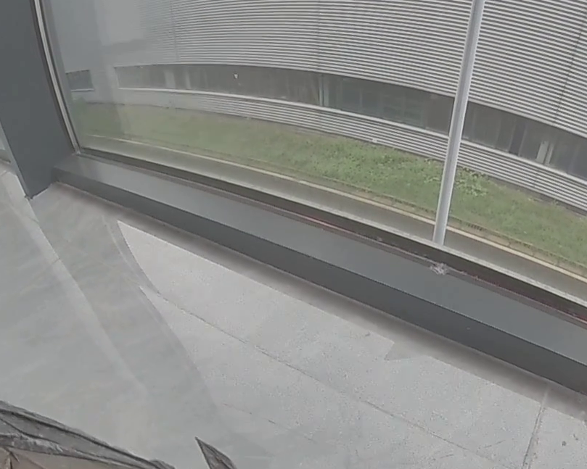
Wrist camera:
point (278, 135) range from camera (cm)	56
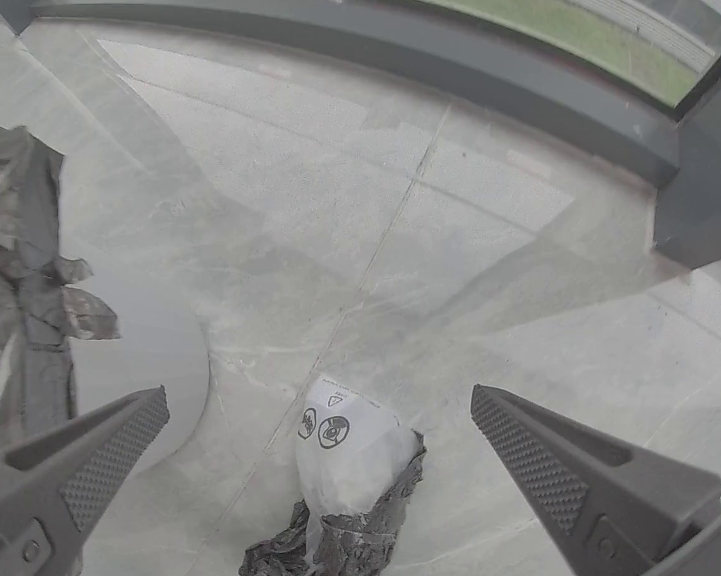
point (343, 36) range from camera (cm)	30
